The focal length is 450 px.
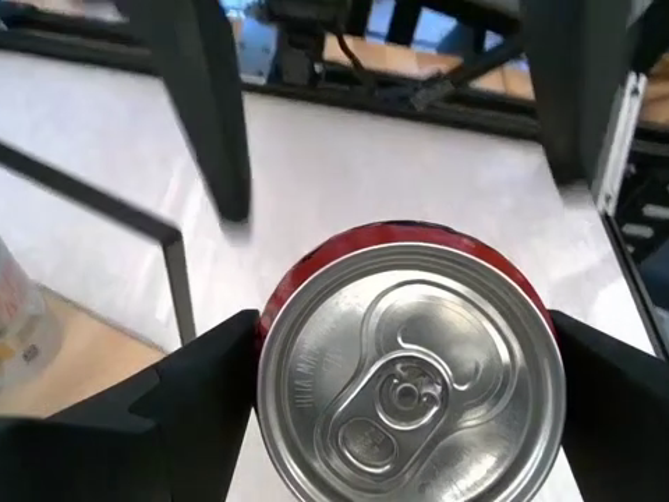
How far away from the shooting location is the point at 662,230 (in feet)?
2.211

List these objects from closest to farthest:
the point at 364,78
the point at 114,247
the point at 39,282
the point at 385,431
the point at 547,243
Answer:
1. the point at 385,431
2. the point at 39,282
3. the point at 114,247
4. the point at 547,243
5. the point at 364,78

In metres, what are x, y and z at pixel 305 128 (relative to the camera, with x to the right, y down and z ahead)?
(-0.033, -0.139, 0.517)

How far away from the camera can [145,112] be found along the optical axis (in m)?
0.488

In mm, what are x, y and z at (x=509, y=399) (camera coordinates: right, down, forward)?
(31, 26, 80)

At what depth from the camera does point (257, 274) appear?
386 millimetres

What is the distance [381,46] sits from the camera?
0.642 meters

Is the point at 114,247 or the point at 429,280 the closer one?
the point at 429,280

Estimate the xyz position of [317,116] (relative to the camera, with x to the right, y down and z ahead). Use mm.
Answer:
(-21, -158, 534)

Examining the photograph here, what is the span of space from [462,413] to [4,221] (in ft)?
1.394

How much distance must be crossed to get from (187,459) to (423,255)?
0.051 m

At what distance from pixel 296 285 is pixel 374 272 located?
0.015m

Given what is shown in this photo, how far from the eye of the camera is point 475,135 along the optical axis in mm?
567

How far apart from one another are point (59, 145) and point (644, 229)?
776 millimetres

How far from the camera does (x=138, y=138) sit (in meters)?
0.462

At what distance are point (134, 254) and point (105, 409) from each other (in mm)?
346

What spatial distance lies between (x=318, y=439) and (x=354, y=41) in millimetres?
650

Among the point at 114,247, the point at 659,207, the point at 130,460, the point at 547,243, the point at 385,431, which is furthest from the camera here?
the point at 659,207

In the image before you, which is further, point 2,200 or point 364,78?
point 364,78

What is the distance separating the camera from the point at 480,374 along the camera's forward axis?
0.263 ft

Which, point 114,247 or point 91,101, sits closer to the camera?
point 114,247

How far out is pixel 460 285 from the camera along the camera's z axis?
0.082 meters

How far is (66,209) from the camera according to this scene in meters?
0.394
